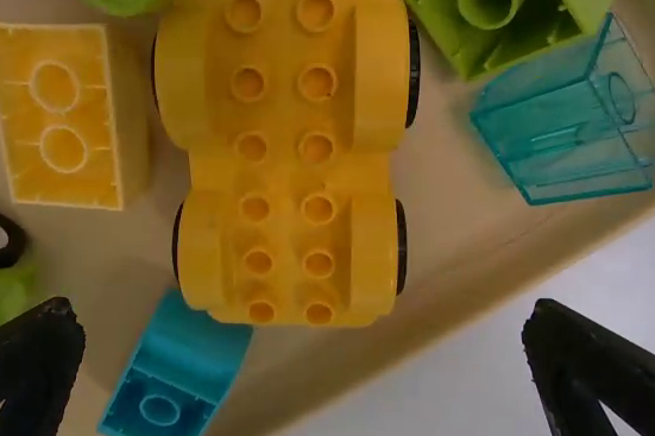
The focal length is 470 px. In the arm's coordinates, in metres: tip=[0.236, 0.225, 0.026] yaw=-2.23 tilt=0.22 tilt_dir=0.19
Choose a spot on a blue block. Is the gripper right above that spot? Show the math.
Blue block: at (174, 367)
Spot straight below the gripper: (319, 248)
Offset right in the picture ≈ -0.045 m
Offset up in the picture ≈ -0.045 m
Picture right, in the arm's axes = (cos(yaw), sin(yaw)) = (cos(-2.23), sin(-2.23)) = (-0.612, -0.790)
Picture up, in the arm's axes = (-sin(yaw), cos(yaw)) = (0.790, -0.612)
Move = offset right × picture right + offset up × picture up = -0.045 × (-0.612, -0.790) + (-0.045) × (0.790, -0.612) = (-0.008, 0.063) m
New position = tip + move = (0.236, 0.225) + (-0.008, 0.063) = (0.228, 0.288) m
Length of the move = √((-0.008)² + 0.063²) = 0.064 m
Lined up (within 0.02 m)? 0.064 ≥ 0.02, so no
